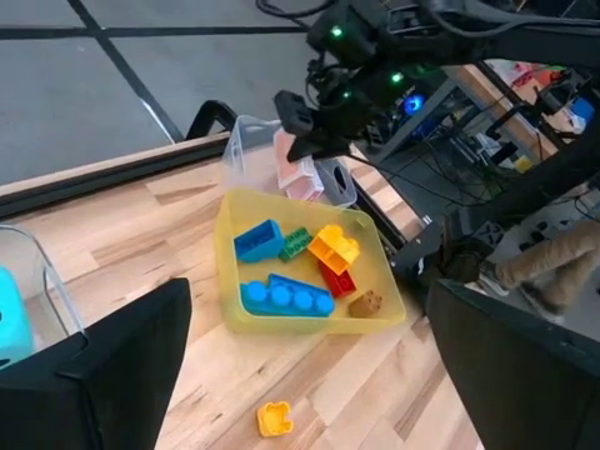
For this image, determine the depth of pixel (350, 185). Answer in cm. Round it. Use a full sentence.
The distance between the lens and pixel (350, 185) is 67 cm.
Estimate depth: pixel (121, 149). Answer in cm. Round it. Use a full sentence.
Along the camera's viewing axis, pixel (121, 149) is 159 cm out.
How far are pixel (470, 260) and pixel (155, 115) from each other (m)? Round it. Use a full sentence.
The vector from pixel (470, 260) to pixel (155, 115) has a length of 1.59 m.
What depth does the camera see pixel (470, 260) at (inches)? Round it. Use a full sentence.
The distance between the lens and pixel (470, 260) is 24 in.
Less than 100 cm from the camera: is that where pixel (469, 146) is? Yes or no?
No.
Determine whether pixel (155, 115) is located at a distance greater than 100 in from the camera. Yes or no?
No.
